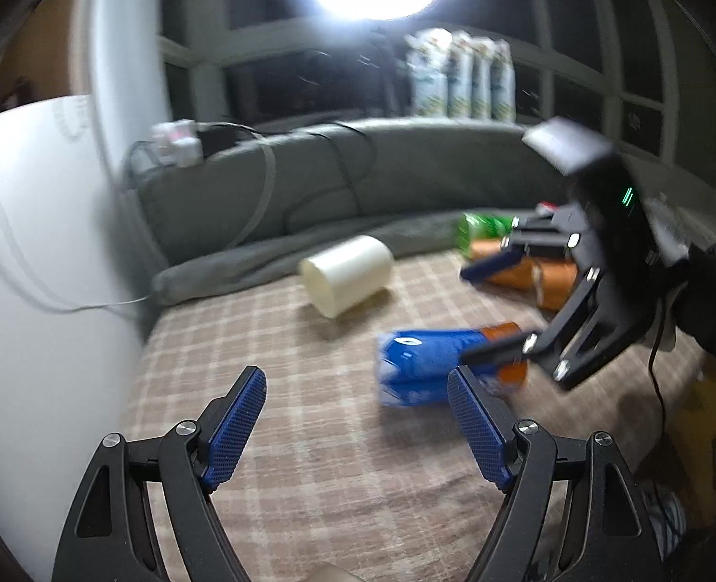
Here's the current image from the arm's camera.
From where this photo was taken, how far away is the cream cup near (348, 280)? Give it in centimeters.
31.6

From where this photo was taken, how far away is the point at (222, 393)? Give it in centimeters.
26.6

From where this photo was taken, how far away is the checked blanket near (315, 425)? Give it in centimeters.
23.3

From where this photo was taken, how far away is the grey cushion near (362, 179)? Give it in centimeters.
41.6

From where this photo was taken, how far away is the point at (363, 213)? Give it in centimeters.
44.8

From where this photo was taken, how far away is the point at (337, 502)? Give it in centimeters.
17.5

